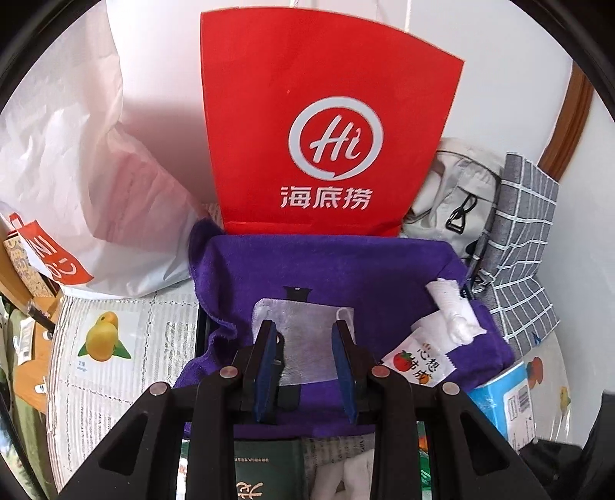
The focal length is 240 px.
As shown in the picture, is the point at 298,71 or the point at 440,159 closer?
the point at 298,71

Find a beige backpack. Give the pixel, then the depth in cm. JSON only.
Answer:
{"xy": [457, 193], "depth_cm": 26.7}

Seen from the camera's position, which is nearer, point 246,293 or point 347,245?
point 246,293

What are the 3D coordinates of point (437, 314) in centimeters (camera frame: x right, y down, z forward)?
(15.1, 5.3, 23.1)

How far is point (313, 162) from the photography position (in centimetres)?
20.3

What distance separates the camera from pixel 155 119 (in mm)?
223

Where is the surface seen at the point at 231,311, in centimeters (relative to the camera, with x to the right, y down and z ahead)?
(-7.6, 4.7, 23.9)

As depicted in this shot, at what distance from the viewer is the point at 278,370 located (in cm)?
21.0

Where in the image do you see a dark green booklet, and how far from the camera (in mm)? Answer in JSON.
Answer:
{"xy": [266, 469], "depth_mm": 115}

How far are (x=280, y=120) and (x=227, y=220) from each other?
0.13 meters

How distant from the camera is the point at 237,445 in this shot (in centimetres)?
12.4

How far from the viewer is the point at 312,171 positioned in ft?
0.69

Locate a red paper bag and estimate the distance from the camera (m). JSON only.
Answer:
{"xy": [326, 95], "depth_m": 0.150}

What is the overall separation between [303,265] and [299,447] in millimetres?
198

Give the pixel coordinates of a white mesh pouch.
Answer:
(304, 342)

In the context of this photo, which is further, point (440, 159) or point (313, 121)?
point (440, 159)

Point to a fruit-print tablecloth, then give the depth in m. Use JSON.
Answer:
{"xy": [115, 370], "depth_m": 0.182}

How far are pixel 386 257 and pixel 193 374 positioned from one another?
261 mm

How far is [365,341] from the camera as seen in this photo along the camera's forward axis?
0.24 meters

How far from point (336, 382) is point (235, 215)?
20.6 centimetres

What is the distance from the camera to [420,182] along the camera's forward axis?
233 mm

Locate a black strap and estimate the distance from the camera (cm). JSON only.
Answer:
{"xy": [295, 294], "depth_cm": 26.6}

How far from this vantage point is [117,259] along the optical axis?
160mm
